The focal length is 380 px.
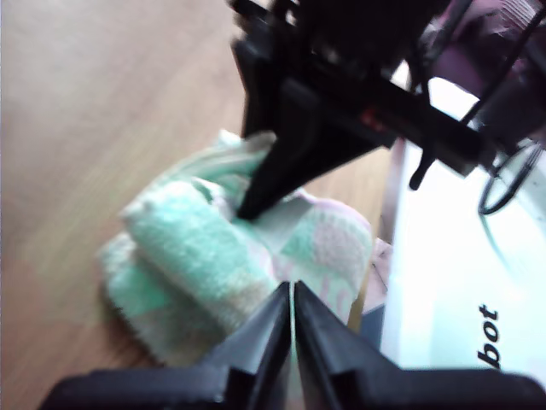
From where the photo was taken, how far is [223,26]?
11.97 inches

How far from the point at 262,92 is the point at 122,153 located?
88 millimetres

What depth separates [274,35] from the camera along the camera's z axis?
18.3cm

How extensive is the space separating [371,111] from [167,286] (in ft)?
0.365

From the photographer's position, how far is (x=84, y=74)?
229 millimetres

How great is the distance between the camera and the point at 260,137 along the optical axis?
20.3cm

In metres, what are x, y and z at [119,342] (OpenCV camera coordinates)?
(-0.072, 0.060, 0.175)

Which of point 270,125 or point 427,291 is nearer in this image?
point 270,125

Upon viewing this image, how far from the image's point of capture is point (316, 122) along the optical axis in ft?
0.526

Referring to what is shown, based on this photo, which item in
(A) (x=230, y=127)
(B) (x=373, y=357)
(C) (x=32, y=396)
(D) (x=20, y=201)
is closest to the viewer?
(B) (x=373, y=357)

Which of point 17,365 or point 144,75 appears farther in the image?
point 144,75

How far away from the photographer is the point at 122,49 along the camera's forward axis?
25.0cm

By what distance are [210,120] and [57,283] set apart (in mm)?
134

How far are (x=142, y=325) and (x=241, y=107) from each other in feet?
0.547

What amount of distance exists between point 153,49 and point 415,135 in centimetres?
19.2

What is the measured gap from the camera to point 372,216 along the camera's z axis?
28.7cm

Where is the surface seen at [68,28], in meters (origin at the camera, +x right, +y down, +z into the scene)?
(-0.129, -0.111, 0.238)

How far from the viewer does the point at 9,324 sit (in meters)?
0.159

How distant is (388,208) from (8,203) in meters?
0.242

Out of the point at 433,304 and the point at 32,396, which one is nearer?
the point at 32,396

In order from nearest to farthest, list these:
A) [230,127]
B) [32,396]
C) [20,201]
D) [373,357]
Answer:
1. [373,357]
2. [32,396]
3. [20,201]
4. [230,127]

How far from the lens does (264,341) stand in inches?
3.57

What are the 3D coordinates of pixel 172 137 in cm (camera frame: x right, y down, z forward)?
(-6.5, -4.4, 23.7)
